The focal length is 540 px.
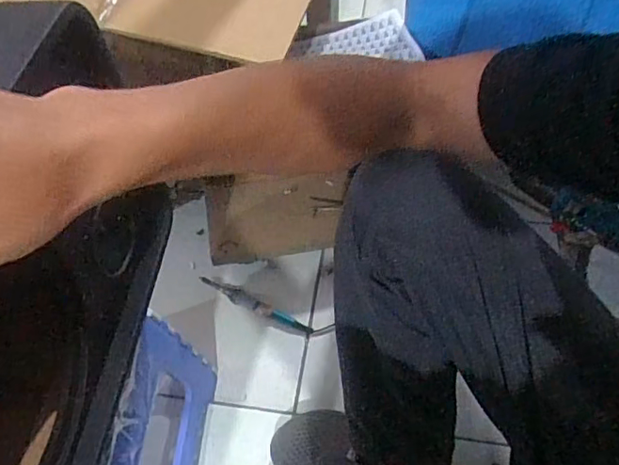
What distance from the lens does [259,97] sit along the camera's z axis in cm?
28.9

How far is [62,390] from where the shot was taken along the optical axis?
1.421 feet

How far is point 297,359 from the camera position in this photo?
810mm

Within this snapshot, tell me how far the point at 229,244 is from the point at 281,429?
0.279 meters

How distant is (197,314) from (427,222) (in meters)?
0.580

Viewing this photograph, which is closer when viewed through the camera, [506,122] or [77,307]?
[506,122]

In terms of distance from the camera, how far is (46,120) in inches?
7.57

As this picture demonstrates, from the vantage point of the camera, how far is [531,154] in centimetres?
36.8

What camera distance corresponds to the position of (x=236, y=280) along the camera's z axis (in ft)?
2.984

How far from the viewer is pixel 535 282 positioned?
40.4 cm

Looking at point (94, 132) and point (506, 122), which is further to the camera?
point (506, 122)

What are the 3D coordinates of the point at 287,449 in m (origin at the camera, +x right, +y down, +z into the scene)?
(-0.029, 0.282, 0.700)

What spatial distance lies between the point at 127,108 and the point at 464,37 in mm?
683

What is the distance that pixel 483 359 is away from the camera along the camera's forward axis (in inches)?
16.48

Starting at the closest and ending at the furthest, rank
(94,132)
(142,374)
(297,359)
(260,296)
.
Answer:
(94,132), (142,374), (297,359), (260,296)

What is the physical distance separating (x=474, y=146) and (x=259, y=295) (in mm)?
596

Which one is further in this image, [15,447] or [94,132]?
[15,447]

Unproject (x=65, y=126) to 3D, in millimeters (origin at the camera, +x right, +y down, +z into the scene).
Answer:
(-89, -38, 195)

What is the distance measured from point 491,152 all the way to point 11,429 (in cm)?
40.5

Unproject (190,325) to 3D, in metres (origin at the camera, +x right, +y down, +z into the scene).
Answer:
(-0.195, 0.152, 0.881)

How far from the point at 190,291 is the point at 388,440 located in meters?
0.463

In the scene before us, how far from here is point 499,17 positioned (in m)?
0.743

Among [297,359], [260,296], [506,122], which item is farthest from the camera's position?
[260,296]
